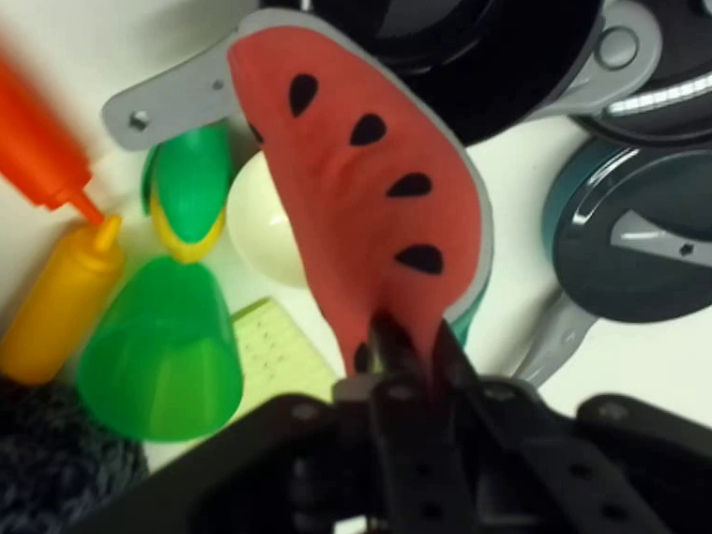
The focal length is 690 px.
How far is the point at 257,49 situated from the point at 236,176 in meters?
0.141

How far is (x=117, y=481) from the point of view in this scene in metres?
0.330

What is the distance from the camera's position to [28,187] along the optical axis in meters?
0.304

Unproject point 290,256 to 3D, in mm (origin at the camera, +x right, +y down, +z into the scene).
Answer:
(-33, -5, 343)

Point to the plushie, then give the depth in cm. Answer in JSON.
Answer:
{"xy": [379, 164], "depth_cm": 18.4}

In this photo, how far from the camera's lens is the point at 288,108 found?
190 millimetres

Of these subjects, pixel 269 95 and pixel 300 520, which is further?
pixel 269 95

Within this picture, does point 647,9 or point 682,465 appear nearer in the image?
point 682,465

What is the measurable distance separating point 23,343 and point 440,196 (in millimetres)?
263

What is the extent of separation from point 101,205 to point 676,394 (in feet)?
1.239

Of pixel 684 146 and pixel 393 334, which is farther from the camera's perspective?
pixel 684 146

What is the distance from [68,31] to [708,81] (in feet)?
0.926

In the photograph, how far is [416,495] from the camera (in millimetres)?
93

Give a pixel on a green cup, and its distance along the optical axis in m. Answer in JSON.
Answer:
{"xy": [164, 351], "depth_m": 0.371}

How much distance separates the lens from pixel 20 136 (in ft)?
0.962

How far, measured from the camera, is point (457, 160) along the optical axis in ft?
0.593

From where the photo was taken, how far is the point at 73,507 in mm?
287

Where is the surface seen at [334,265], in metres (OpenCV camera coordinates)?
(-0.006, 0.000, 0.183)

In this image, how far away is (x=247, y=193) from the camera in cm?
31.8
